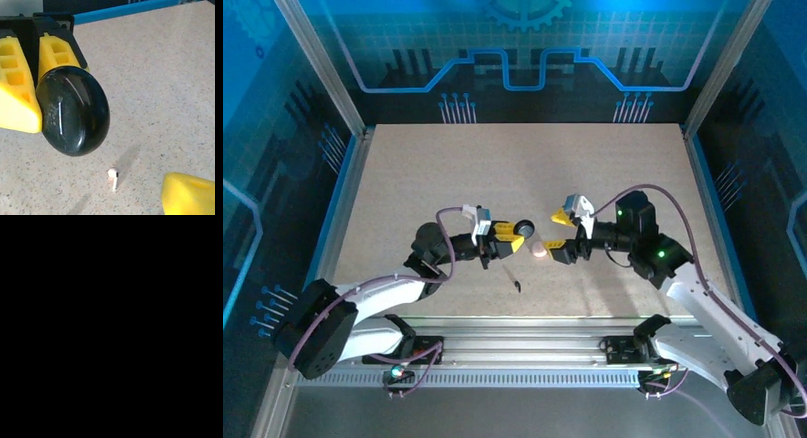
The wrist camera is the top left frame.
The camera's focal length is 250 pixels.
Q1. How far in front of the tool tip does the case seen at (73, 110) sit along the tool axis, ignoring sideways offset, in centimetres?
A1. 3.5 centimetres

